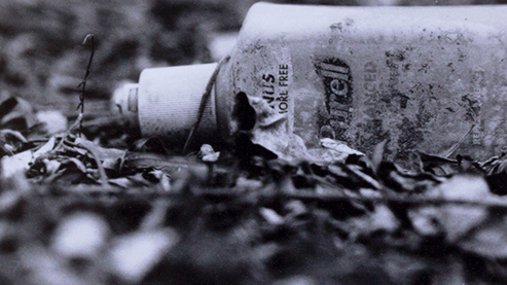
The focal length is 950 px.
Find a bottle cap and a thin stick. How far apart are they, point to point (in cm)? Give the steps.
Bottle cap: pixel (170, 100), depth ≈ 30.0 cm
Thin stick: pixel (396, 197), depth ≈ 28.7 cm
Difference across the image ≈ 7.6 cm
Depth difference = 30.0 − 28.7 = 1.3 cm
Straight-line distance = √(difference across the image² + depth difference²) = √(7.6² + 1.3²) = 7.7 cm
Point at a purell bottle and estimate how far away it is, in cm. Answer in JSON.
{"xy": [385, 80], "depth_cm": 28.5}
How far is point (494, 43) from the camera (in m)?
0.29
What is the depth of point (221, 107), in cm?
29.5
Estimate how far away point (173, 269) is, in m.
0.30
